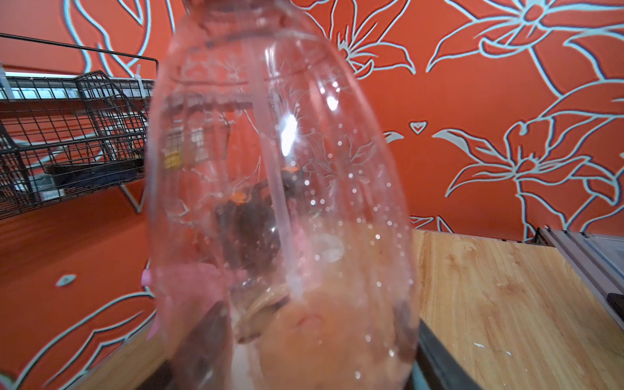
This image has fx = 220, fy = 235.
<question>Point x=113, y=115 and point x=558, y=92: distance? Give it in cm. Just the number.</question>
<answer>85.3</answer>
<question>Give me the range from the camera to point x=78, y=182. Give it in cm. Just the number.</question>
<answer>24.4</answer>
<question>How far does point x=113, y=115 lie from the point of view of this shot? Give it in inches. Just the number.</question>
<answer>13.7</answer>
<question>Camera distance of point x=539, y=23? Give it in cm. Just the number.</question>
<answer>44.2</answer>
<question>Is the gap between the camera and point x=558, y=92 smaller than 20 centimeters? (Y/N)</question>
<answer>N</answer>
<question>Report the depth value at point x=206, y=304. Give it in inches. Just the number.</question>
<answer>5.7</answer>
